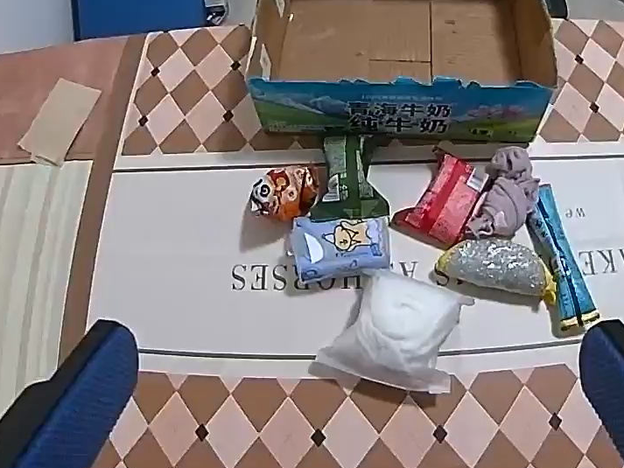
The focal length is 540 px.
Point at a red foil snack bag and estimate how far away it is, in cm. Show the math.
Position in the image: (441, 204)
Endpoints: (423, 236), (462, 159)
Span in pixels = √((462 - 423)² + (236 - 159)²) = 86 px
Real span ≈ 9.4 cm
Depth = focal length × real span / span in pixels = 540 × 9.4 / 86 = 59.0 cm
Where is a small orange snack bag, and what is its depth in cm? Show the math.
Position in the image: (285, 191)
Endpoints: (250, 194), (317, 194)
Span in pixels = 317 - 250 = 67 px
Real span ≈ 7.1 cm
Depth = focal length × real span / span in pixels = 540 × 7.1 / 67 = 57.2 cm
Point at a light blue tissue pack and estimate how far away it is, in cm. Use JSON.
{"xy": [338, 246], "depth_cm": 53.6}
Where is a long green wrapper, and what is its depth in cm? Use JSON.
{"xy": [347, 176], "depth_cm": 55.3}
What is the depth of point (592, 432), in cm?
45.1
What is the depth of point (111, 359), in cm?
9.8
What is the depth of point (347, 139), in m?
0.59
